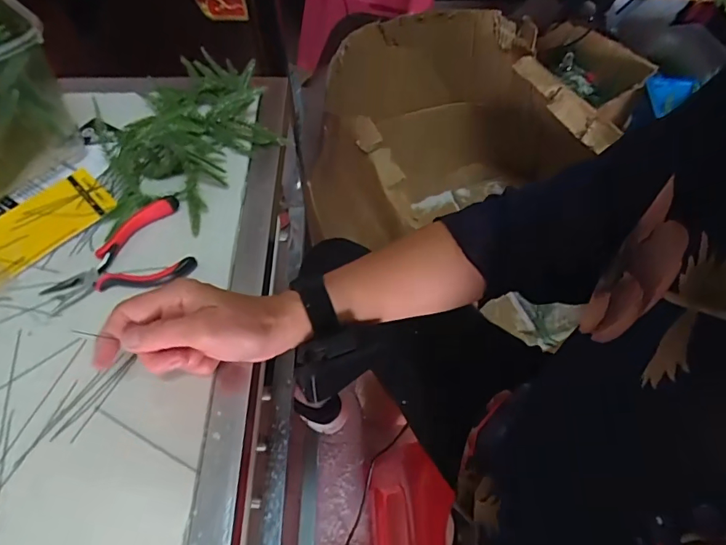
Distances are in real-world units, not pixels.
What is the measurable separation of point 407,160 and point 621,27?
2.341 feet

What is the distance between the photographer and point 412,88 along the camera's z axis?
3.922 feet

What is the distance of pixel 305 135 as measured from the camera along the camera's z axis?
4.484 ft

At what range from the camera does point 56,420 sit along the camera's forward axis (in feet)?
1.173

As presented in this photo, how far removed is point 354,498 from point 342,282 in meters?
0.810

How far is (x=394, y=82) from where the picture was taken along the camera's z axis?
3.823ft

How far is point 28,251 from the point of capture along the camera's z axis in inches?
16.90

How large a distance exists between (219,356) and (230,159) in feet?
0.766

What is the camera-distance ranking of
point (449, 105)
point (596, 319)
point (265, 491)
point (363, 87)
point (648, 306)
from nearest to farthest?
point (648, 306), point (596, 319), point (265, 491), point (363, 87), point (449, 105)

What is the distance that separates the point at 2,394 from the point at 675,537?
0.440 meters

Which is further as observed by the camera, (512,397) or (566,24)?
(566,24)

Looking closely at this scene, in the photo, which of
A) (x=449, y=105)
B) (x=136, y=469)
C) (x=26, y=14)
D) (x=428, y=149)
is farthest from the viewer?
(x=428, y=149)

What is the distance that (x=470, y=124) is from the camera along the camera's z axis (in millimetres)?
1310

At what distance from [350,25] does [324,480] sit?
1247 millimetres

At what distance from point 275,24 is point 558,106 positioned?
628mm

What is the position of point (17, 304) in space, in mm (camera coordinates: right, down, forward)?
(-301, 28, 405)

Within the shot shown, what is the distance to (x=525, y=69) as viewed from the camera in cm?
108.0

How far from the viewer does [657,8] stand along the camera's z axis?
1.415 metres

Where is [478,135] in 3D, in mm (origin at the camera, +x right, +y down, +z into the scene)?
(333, -395, 1354)

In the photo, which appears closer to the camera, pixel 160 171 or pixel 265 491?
pixel 160 171

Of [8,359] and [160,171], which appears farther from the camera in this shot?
[160,171]

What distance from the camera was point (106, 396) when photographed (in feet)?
1.201

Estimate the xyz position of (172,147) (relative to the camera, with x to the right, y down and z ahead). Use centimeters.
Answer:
(-18.1, -11.9, 43.7)
